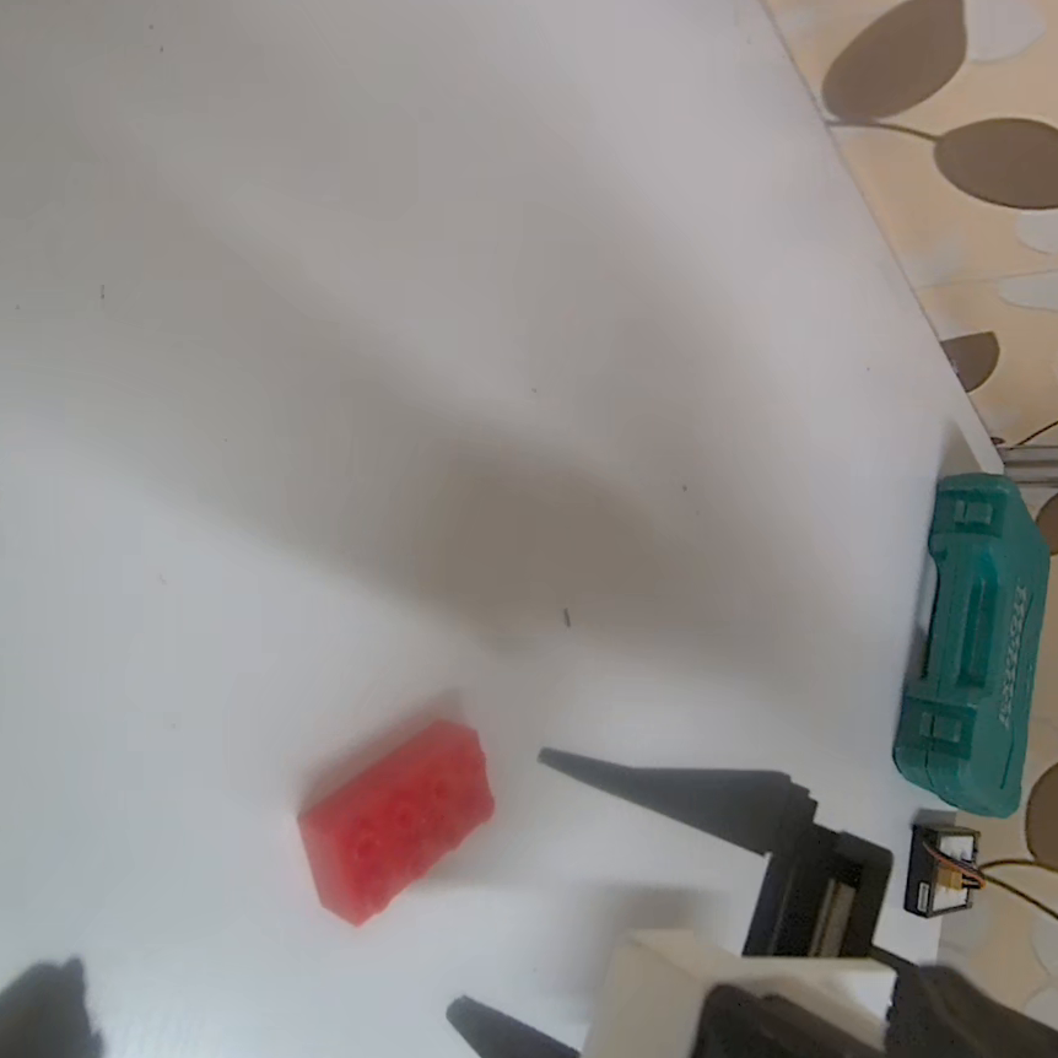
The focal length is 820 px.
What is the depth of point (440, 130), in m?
0.284
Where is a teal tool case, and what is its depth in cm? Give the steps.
Location: (959, 746)
Edges: (953, 805), (994, 475)
Size in pixels = sqrt((994 - 953)^2 + (805 - 475)^2) = 333 px
Real size ≈ 24.5 cm
Distance = focal length * real size / size in pixels = 820 * 24.5 / 333 = 60.3 cm
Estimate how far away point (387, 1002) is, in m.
0.286
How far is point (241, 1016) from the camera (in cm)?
24.5
